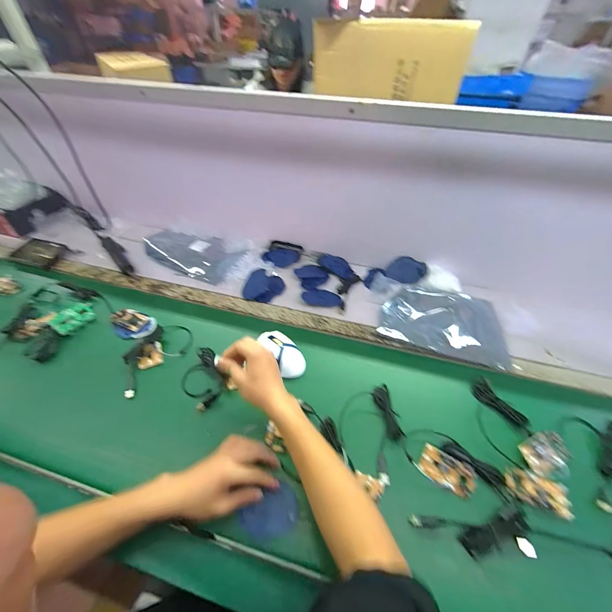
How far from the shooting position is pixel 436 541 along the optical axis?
0.38 m

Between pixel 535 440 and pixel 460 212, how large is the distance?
0.54 m

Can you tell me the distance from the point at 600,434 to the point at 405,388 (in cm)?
35.4

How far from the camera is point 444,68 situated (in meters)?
1.06

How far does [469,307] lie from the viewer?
2.180 ft

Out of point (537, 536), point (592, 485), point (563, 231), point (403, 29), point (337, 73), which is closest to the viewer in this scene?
point (537, 536)

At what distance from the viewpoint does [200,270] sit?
80.0cm

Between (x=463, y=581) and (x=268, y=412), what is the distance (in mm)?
338

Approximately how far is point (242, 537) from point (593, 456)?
0.61m

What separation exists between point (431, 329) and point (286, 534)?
0.49 m

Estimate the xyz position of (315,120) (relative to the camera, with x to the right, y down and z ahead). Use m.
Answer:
(0.022, -0.419, 0.617)

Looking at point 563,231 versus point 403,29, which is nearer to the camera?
point 563,231

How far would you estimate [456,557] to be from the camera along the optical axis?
0.37 metres

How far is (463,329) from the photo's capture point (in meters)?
0.64

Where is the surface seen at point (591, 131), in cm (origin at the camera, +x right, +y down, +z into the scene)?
(53.6, -32.7, 51.2)

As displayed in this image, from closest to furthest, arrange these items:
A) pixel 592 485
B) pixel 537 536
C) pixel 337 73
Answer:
pixel 537 536, pixel 592 485, pixel 337 73

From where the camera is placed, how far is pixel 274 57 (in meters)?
1.42

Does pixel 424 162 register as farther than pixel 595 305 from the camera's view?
No

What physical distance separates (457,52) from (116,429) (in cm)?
161.0

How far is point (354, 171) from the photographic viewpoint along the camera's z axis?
0.68 m

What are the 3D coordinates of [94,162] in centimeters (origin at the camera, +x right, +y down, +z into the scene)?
(-62.5, -42.5, 80.7)

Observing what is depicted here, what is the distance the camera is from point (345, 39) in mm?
1103

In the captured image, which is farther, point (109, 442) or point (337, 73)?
point (337, 73)
